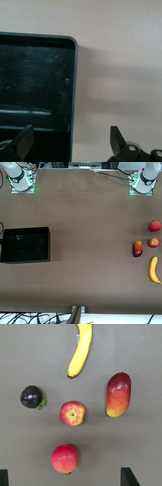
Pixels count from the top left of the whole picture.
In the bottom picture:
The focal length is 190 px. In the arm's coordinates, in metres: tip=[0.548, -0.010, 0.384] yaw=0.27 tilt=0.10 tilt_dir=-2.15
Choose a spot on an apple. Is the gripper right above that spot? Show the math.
Apple: pixel (72, 413)
Spot straight below the gripper: (84, 401)
Offset right in the picture ≈ -0.028 m
Offset up in the picture ≈ -0.022 m
Picture right, in the arm's axes = (cos(yaw), sin(yaw)) = (cos(0.27), sin(0.27)) = (0.964, 0.267)
Picture up, in the arm's axes = (-sin(yaw), cos(yaw)) = (-0.267, 0.964)
Move = offset right · picture right + offset up · picture up = -0.028 · (0.964, 0.267) + (-0.022) · (-0.267, 0.964) = (-0.021, -0.029) m
New position = tip + move = (0.548, -0.010) + (-0.021, -0.029) = (0.527, -0.039) m
Length of the move = √((-0.021)² + (-0.029)²) = 0.036 m
Lined up (within 0.02 m)? 0.036 ≥ 0.02, so no
